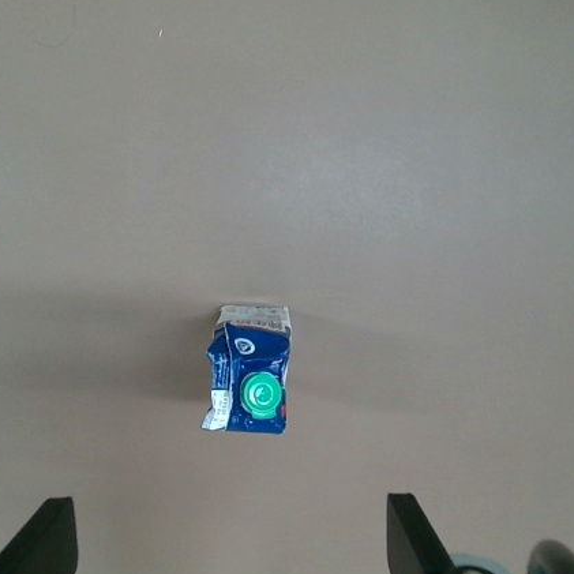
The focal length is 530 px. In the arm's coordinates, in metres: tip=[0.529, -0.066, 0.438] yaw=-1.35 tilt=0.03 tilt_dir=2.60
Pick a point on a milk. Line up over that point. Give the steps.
Milk: pixel (248, 372)
Spot straight below the gripper: (256, 340)
Gap right in the picture ≈ -0.005 m
Gap up in the picture ≈ -0.022 m
Picture right, in the arm's axes = (cos(yaw), sin(yaw)) = (cos(-1.35), sin(-1.35)) = (0.219, -0.976)
Picture up, in the arm's axes = (-sin(yaw), cos(yaw)) = (0.976, 0.219)
Move = gap right × picture right + gap up × picture up = -0.005 × (0.219, -0.976) + (-0.022) × (0.976, 0.219) = (-0.023, 0.000) m
Goal = tip + move = (0.529, -0.066) + (-0.023, 0.000) = (0.506, -0.066) m
Distance to move = √((-0.023)² + 0.000²) = 0.023 m
Already lined up (within 0.02 m)? 0.023 ≥ 0.02, so no
